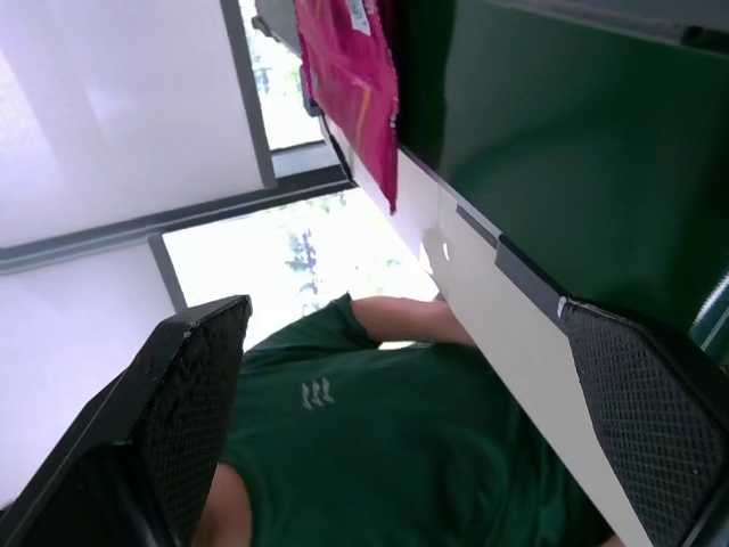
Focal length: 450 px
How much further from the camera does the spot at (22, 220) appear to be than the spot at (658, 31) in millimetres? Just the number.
754
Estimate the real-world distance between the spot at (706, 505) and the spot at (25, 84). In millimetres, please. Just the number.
967
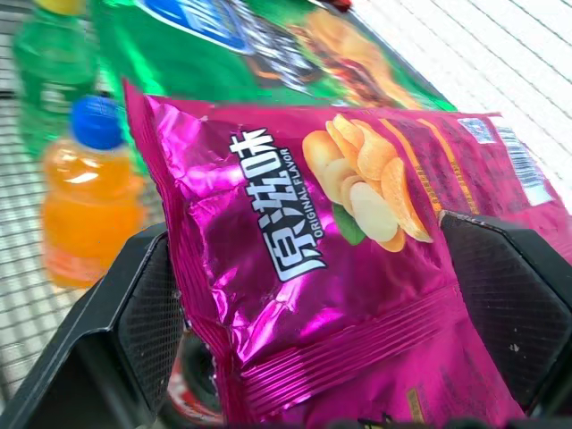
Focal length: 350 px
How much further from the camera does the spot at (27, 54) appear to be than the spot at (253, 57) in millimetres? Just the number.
103
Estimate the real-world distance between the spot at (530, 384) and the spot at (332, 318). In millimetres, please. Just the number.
42
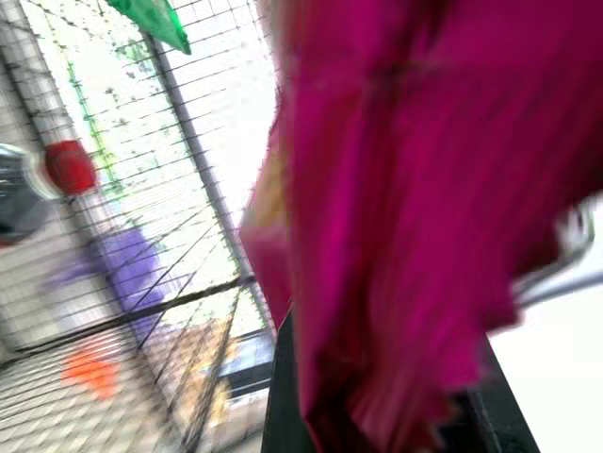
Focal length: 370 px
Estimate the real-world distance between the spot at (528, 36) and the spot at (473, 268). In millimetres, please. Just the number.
35
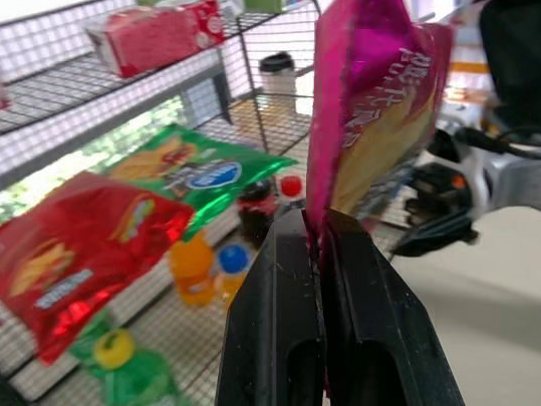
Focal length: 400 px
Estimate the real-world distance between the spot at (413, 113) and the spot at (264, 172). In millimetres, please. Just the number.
281
